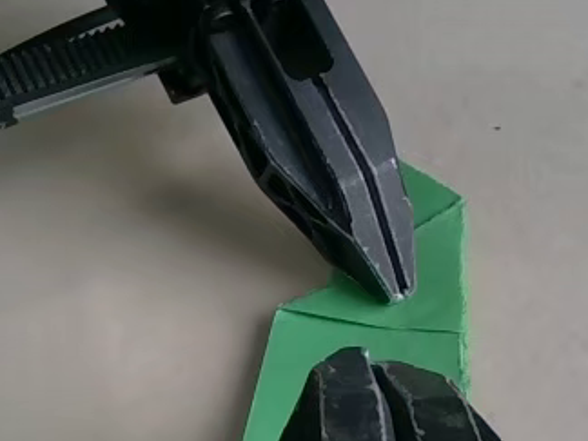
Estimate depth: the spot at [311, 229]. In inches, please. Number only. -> 6.5
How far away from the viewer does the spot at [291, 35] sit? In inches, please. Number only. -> 6.5
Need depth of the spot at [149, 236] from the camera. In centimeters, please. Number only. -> 17.6
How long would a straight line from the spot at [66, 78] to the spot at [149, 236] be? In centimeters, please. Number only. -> 4.1
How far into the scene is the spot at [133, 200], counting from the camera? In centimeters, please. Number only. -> 18.4
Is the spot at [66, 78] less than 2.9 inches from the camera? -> no
